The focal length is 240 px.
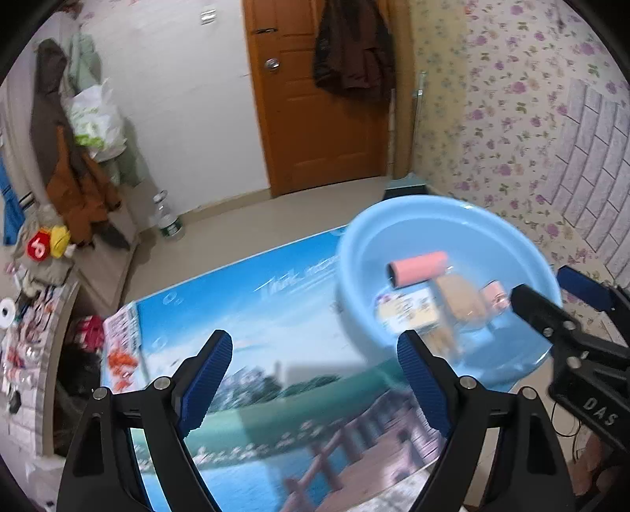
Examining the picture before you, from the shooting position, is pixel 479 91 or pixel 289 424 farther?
pixel 479 91

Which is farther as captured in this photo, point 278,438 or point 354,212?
point 354,212

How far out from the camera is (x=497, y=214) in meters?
0.96

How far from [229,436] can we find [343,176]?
171.4cm

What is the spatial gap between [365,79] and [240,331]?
137.2 centimetres

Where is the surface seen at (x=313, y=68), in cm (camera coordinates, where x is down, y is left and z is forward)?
(-114.7, 0.2, 105.1)

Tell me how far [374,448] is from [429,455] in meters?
0.06

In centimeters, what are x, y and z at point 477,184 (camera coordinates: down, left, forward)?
(-44.5, -88.2, 103.2)

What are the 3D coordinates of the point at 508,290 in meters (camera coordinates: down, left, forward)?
(0.030, -0.250, 0.235)

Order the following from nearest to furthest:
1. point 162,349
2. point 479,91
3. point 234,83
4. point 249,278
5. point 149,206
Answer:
1. point 162,349
2. point 249,278
3. point 479,91
4. point 234,83
5. point 149,206

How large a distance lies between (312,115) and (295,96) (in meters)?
0.17

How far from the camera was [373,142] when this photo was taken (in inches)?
60.11

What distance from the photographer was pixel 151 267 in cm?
121.5

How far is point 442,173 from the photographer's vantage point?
1.26 meters

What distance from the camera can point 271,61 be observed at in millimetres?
965

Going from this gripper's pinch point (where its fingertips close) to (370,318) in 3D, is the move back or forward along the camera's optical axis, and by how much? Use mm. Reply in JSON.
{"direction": "forward", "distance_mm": 38}

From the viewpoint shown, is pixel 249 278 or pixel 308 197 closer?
pixel 249 278

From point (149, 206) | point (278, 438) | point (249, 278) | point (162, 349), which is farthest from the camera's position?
point (149, 206)

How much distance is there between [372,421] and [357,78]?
1.42 metres

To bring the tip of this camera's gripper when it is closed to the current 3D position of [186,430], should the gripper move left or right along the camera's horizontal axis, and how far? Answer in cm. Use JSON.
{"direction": "left", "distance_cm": 4.1}

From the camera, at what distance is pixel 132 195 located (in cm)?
118.8

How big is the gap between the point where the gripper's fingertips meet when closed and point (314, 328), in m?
0.15

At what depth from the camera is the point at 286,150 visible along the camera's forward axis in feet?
4.58

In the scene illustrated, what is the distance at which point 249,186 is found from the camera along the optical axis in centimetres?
150.1

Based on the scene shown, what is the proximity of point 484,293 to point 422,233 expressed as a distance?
11.7 centimetres

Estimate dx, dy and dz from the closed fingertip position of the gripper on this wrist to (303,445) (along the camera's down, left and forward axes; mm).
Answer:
(131, 9, 48)

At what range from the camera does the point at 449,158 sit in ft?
3.81
